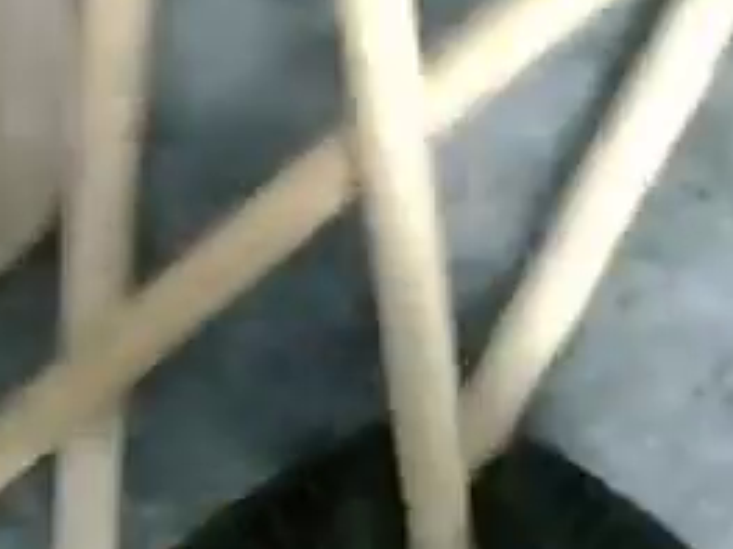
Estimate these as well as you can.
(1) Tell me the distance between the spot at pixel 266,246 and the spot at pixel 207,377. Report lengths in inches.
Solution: 0.6 in
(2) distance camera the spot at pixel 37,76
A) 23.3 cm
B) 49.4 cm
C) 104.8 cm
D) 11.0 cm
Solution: D) 11.0 cm
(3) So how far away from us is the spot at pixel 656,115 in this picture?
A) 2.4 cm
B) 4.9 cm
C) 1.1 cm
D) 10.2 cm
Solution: D) 10.2 cm
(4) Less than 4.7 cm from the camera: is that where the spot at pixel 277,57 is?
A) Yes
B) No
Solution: B) No
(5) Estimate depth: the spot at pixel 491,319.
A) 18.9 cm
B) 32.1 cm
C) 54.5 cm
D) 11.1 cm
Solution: D) 11.1 cm
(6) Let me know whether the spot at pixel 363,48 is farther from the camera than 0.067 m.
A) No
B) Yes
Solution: B) Yes
